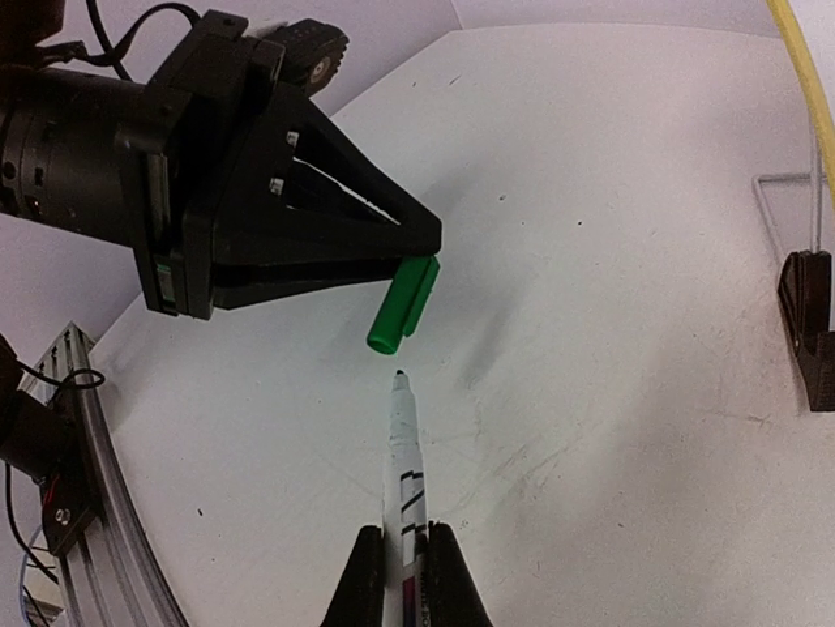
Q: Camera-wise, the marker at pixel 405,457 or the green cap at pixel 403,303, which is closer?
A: the marker
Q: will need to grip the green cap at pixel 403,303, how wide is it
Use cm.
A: roughly 1.4 cm
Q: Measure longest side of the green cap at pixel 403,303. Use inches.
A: roughly 1.5 in
